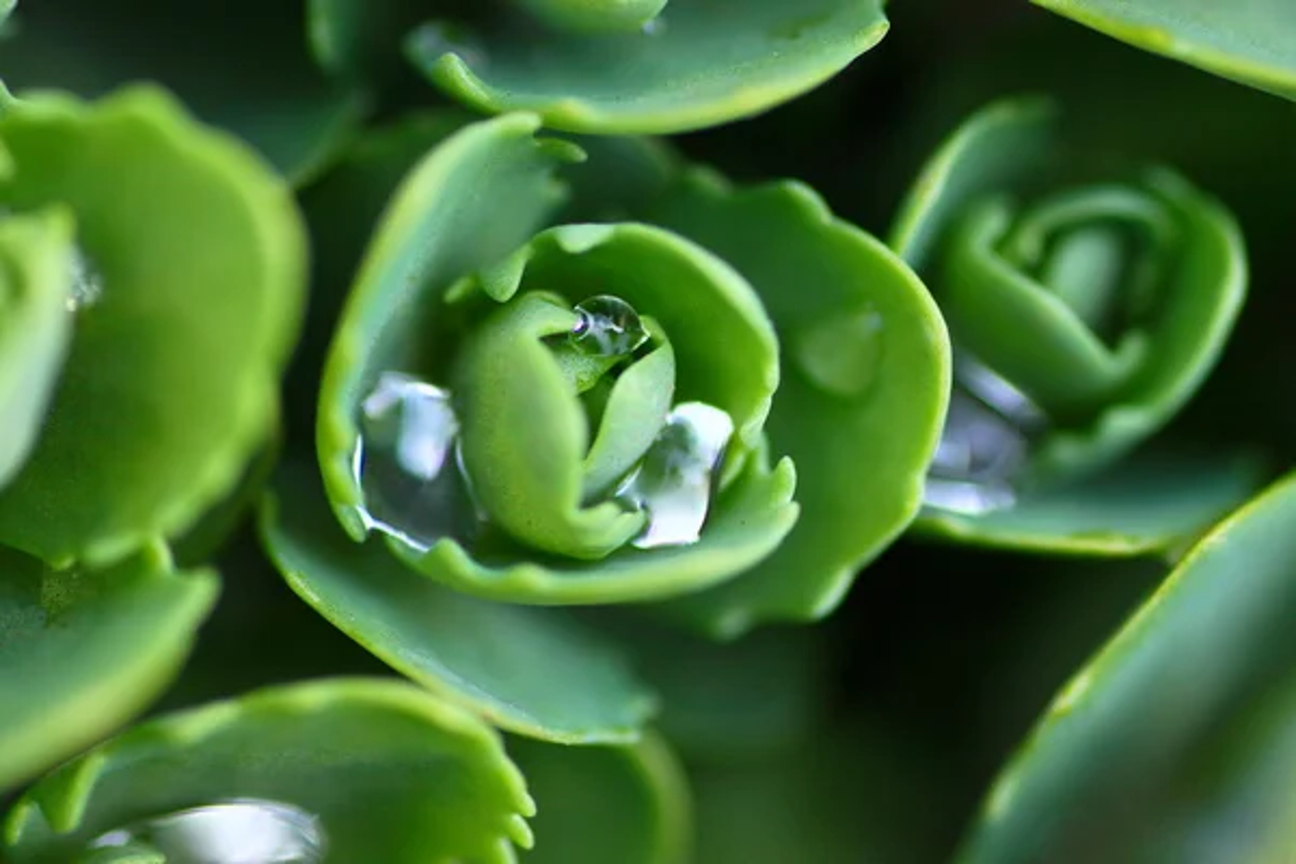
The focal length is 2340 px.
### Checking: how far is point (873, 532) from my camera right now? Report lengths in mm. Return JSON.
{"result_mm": 86}

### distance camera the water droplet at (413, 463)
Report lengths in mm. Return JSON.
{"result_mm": 84}

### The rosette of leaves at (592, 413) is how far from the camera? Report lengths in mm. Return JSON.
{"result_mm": 81}

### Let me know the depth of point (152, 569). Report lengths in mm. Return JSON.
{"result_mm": 75}

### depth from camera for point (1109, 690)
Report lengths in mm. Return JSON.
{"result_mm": 89}

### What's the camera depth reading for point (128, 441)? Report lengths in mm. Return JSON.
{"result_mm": 74}

